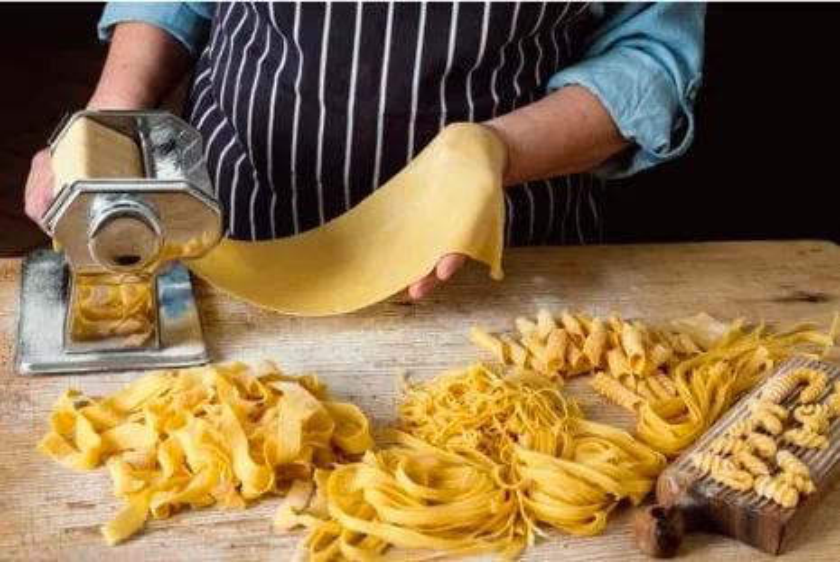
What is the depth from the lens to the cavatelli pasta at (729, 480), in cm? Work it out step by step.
Edges: (709, 475), (751, 488)
True size across the view ≈ 2.3 cm
Apparent size = √((751 − 709)² + (488 − 475)²) = 44 px
Focal length ≈ 1830 px
Distance = focal length × true size ÷ apparent size = 1830 × 2.3 ÷ 44 = 95.7 cm
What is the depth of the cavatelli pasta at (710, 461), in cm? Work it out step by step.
Edges: (692, 464), (730, 460)
True size across the view ≈ 2.0 cm
Apparent size = √((730 − 692)² + (464 − 460)²) = 38 px
Distance = focal length × true size ÷ apparent size = 1830 × 2.0 ÷ 38 = 96.3 cm
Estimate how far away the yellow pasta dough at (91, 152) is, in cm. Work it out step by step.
Edges: (51, 167), (139, 148)
True size across the view ≈ 5.2 cm
Apparent size = √((139 − 51)² + (167 − 148)²) = 90 px
Distance = focal length × true size ÷ apparent size = 1830 × 5.2 ÷ 90 = 105.7 cm
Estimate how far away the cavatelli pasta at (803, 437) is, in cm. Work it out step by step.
Edges: (783, 435), (828, 443)
True size across the view ≈ 2.5 cm
Apparent size = √((828 − 783)² + (443 − 435)²) = 46 px
Distance = focal length × true size ÷ apparent size = 1830 × 2.5 ÷ 46 = 99.5 cm
